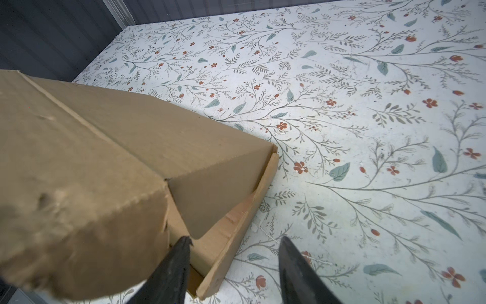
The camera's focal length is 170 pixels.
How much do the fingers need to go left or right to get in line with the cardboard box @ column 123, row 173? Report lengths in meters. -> 0.050 meters to the left.
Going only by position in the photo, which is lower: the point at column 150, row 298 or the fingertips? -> The point at column 150, row 298.
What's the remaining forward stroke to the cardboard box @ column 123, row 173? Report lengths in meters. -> Roughly 0.005 meters.
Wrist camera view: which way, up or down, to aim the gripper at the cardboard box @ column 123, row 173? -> Up.
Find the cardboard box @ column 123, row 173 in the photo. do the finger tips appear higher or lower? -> Lower.
